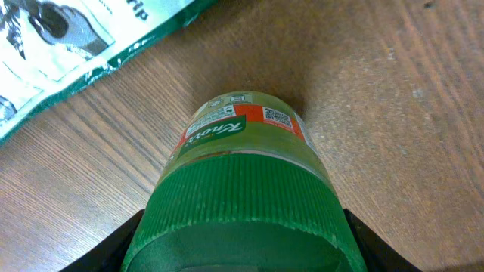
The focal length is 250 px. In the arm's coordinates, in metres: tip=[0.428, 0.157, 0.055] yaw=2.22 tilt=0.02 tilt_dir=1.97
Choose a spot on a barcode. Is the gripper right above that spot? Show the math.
Barcode: at (273, 115)
Where the gripper would land: (238, 149)
Gap right in the picture ≈ 0.013 m
Gap up in the picture ≈ 0.038 m
Picture right, in the arm's axes = (cos(yaw), sin(yaw)) = (cos(2.22), sin(2.22)) = (-0.605, 0.797)
Picture up, in the arm's axes = (-sin(yaw), cos(yaw)) = (-0.797, -0.605)
Move = gap right × picture right + gap up × picture up = 0.013 × (-0.605, 0.797) + 0.038 × (-0.797, -0.605) = (-0.038, -0.013) m
New position = tip + move = (0.428, 0.157) + (-0.038, -0.013) = (0.390, 0.144) m
Length of the move = √((-0.038)² + (-0.013)²) = 0.040 m
Lined up (within 0.02 m)? 0.040 ≥ 0.02, so no
